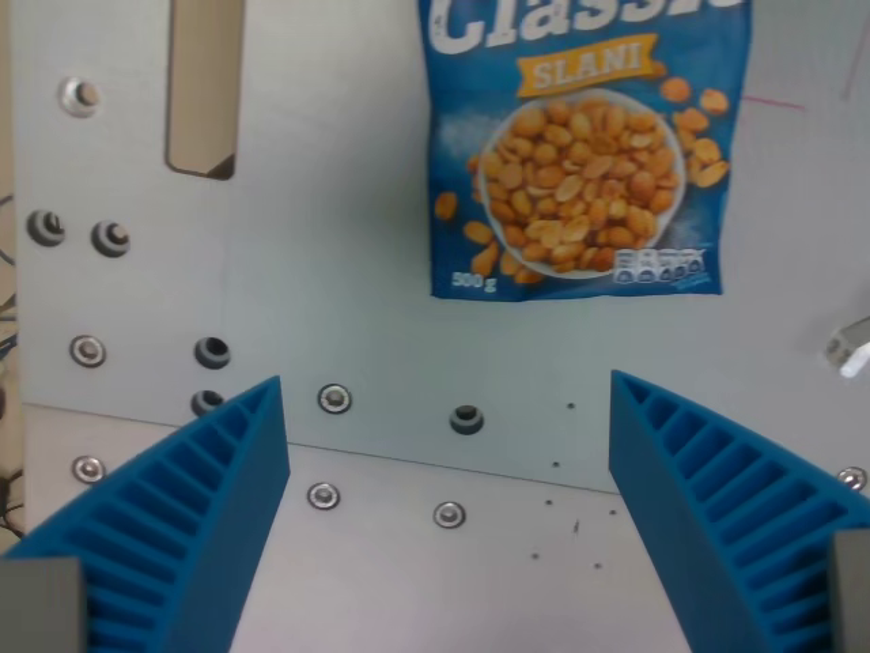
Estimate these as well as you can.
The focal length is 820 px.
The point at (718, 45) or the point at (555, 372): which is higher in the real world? the point at (718, 45)
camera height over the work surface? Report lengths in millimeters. around 386 mm
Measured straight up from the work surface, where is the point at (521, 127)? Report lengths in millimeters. around 31 mm
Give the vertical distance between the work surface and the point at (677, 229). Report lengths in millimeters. around 28 mm
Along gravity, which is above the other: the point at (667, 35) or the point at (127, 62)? the point at (667, 35)
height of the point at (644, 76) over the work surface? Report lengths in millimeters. around 41 mm
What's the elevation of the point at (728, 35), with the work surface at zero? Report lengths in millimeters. around 44 mm
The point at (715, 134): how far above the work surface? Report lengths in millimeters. around 41 mm
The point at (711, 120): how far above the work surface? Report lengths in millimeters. around 42 mm
